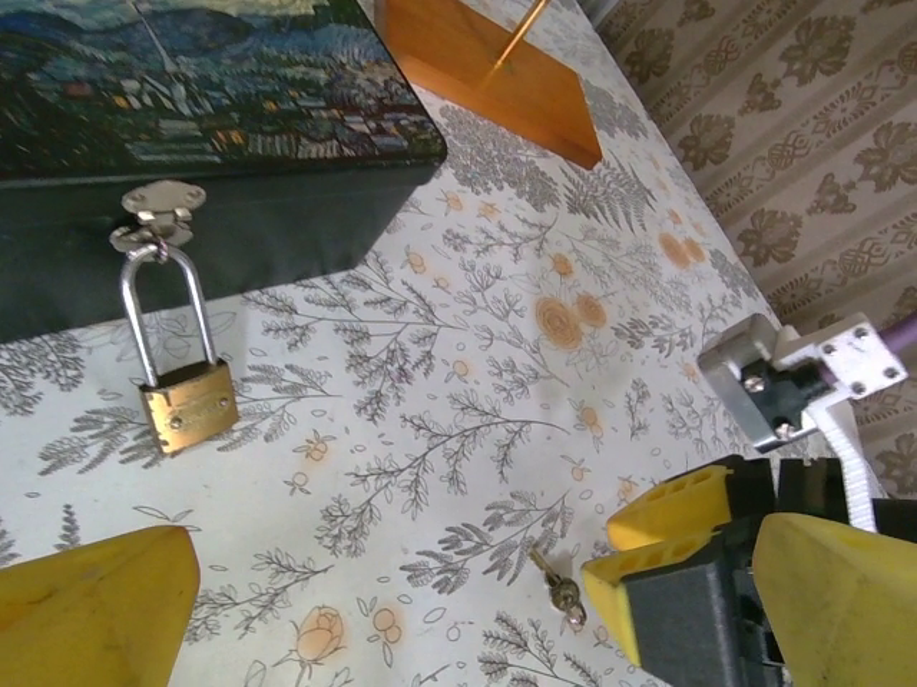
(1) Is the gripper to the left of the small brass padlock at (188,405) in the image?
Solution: Nope
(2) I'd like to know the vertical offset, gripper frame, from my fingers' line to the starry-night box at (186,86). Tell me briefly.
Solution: Roughly 0.069 metres up.
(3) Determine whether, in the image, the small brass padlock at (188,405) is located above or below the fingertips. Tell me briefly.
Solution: The small brass padlock at (188,405) appears above the fingertips in the image.
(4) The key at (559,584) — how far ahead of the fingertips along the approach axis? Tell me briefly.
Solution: Close to 0.122 metres.
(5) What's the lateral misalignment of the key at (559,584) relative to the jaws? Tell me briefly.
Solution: 0.044 metres right or so.
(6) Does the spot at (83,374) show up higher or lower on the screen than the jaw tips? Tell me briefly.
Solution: In the 2D image, the spot at (83,374) appears higher than the jaw tips.
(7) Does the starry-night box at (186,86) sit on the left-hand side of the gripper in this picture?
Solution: Yep
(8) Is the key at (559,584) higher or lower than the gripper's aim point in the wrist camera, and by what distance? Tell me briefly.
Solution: Jog 0.150 metres down.
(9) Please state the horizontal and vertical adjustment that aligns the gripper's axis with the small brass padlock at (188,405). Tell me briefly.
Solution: The gripper should go 0.098 metres left and 0.032 metres down.
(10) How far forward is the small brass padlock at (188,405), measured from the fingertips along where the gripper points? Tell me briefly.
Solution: 0.095 metres forward.
